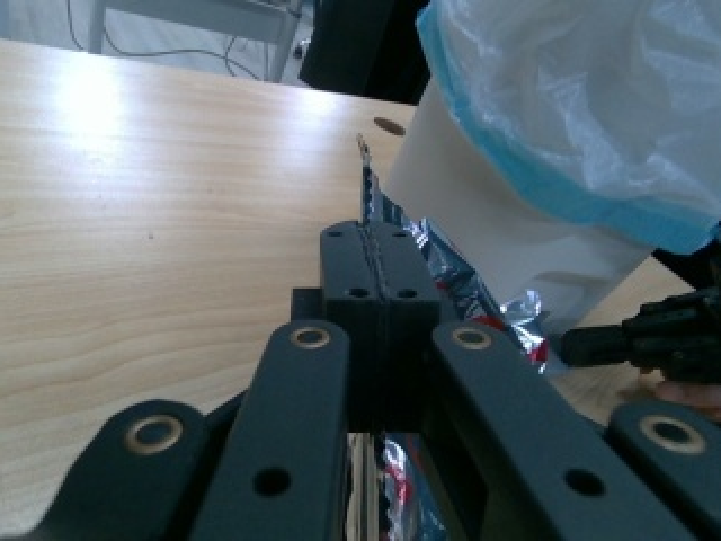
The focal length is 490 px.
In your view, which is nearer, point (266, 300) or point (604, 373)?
point (266, 300)

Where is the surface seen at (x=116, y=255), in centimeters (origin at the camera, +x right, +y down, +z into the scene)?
(-14.6, -0.9, 28.2)

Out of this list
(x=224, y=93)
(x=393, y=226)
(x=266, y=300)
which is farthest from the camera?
(x=224, y=93)

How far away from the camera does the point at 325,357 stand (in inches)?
2.86

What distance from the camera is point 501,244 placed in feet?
1.009

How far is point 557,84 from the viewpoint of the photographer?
0.250m

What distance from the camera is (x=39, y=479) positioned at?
0.593 feet

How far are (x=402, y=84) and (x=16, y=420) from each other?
76.93 inches

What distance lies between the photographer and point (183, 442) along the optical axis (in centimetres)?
5.7

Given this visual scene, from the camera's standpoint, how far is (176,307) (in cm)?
27.2

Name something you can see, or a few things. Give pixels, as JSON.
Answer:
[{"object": "foil", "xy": [370, 188]}]

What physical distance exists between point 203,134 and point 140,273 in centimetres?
20.0

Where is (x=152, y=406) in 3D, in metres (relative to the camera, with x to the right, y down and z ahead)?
(-0.027, 0.018, 0.062)

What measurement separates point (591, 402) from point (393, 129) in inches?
16.39

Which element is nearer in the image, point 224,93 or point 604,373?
point 604,373

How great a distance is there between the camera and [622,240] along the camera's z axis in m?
0.307

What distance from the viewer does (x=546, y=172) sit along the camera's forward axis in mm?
260

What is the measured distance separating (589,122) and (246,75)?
7.606 ft
